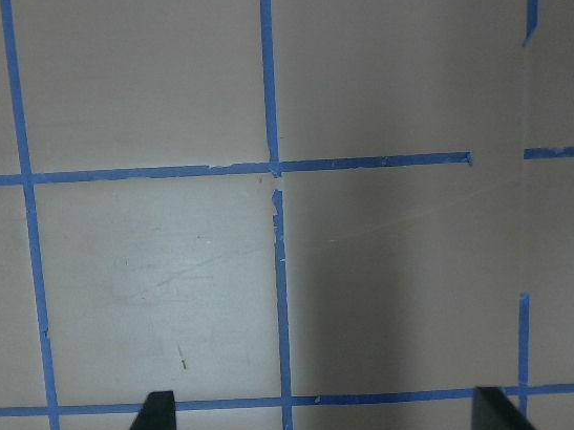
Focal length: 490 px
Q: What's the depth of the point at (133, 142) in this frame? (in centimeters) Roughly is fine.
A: 46 centimeters
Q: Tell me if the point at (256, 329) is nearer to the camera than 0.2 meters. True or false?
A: false
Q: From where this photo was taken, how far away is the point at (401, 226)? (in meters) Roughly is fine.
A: 0.47 meters
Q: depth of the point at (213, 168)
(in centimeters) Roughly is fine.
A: 46 centimeters
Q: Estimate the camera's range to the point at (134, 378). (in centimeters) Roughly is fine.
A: 49 centimeters
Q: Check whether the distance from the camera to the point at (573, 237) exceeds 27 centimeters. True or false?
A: true
